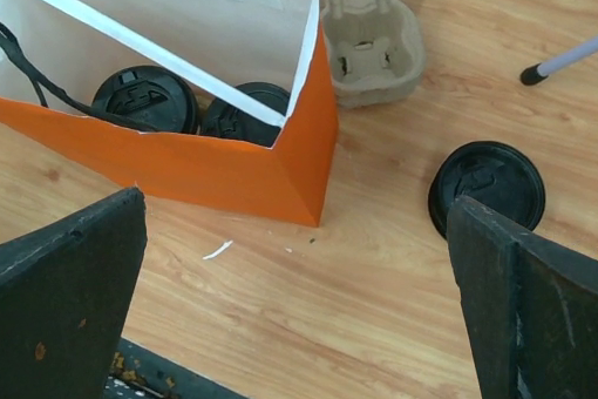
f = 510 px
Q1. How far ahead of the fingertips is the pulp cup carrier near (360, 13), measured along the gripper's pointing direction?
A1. 33.9 cm.

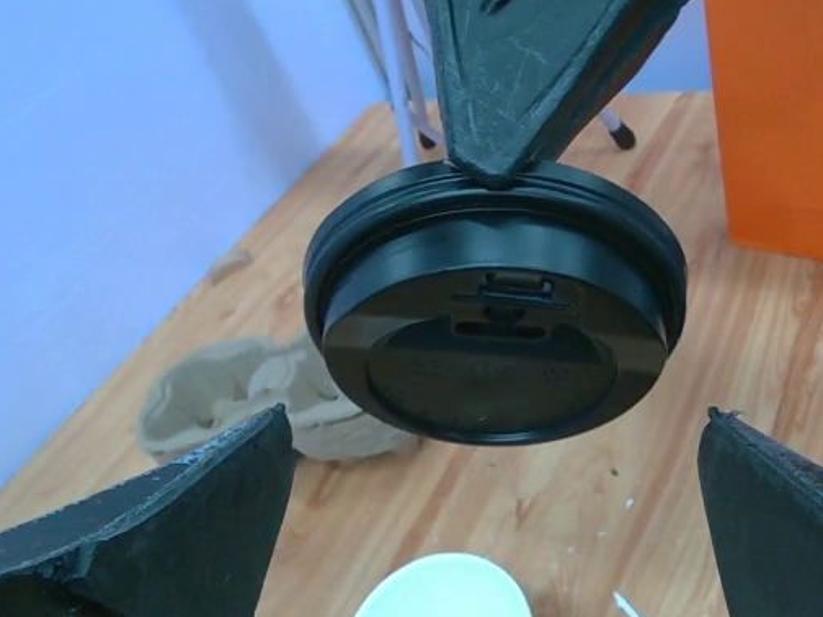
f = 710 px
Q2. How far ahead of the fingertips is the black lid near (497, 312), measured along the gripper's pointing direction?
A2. 1.7 cm.

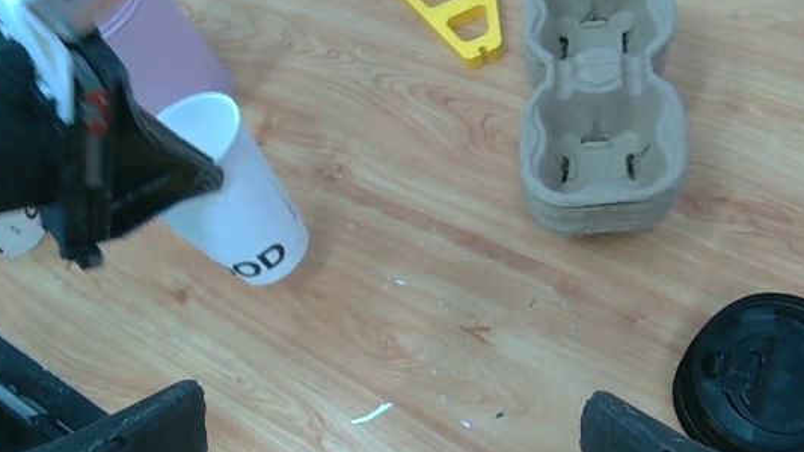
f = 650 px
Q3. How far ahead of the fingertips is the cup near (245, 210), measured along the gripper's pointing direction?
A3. 22.6 cm.

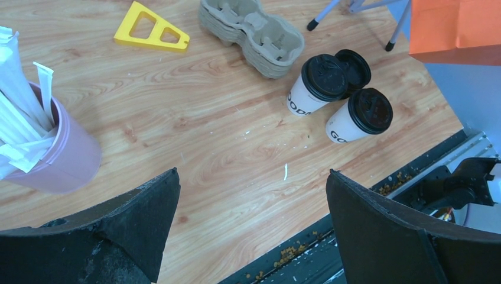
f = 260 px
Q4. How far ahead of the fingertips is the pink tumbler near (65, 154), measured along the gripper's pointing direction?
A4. 9.1 cm.

